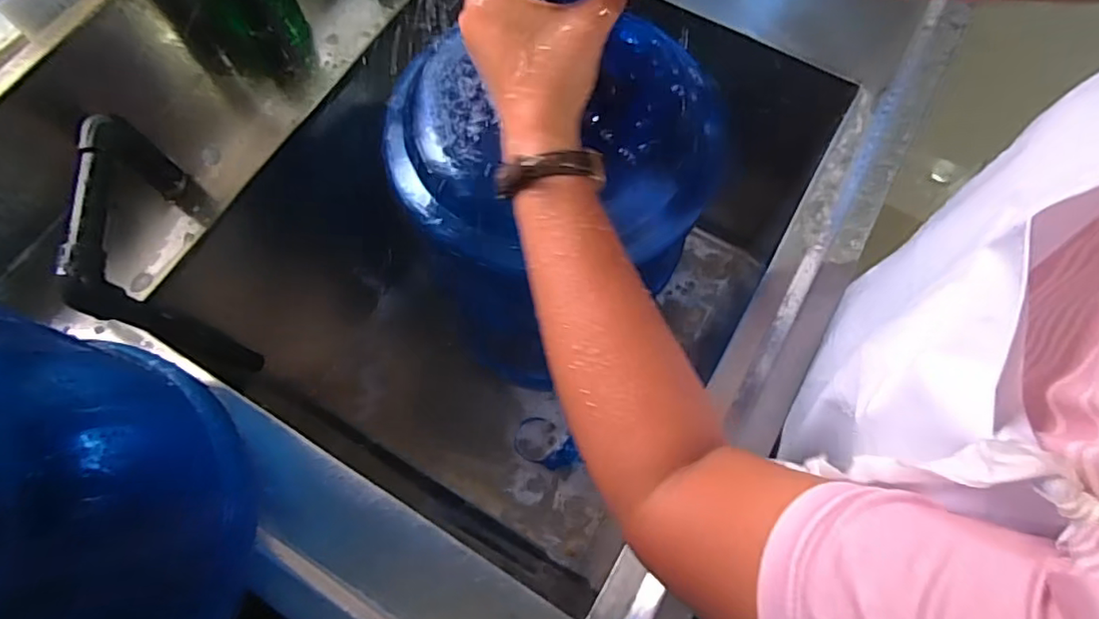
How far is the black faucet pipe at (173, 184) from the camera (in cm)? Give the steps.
Opposite edges: (103, 114), (202, 357)
True size: about 22.6 cm
Size in the image = sqrt((202 - 103)^2 + (357 - 114)^2) = 262 px
Focal length: about 580 px
Distance from the camera = focal length * true size / size in the image = 580 * 22.6 / 262 = 50.0 cm
